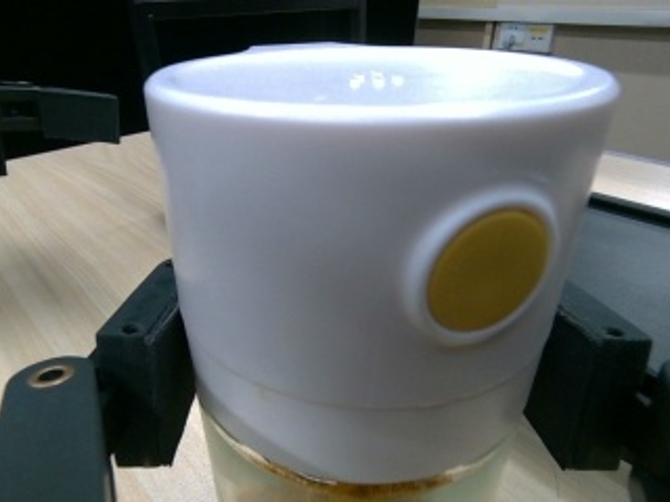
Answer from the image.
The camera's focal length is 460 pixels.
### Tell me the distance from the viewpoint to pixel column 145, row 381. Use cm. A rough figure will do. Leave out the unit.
7

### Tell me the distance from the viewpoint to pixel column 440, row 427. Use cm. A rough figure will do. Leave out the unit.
6

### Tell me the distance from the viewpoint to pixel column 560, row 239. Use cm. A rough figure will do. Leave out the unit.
6

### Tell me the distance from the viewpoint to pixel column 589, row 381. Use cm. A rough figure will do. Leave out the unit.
7

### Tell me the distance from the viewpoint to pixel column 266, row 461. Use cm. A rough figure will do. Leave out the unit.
7

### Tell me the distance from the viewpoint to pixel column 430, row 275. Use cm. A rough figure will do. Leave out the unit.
5

